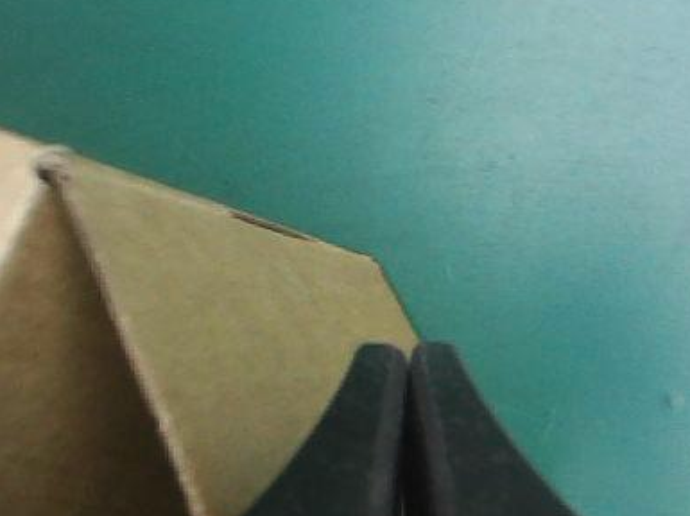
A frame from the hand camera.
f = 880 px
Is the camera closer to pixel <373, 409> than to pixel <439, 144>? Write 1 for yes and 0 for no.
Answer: 1
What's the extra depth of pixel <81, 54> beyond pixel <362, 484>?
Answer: Around 0.236 m deeper.
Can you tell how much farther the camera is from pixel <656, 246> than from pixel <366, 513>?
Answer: Roughly 0.190 m farther from the camera.
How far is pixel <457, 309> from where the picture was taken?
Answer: Estimated at 0.288 m.
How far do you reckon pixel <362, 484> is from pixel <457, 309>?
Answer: Approximately 0.206 m.
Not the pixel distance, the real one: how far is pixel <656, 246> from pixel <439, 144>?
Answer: My estimate is 0.076 m.
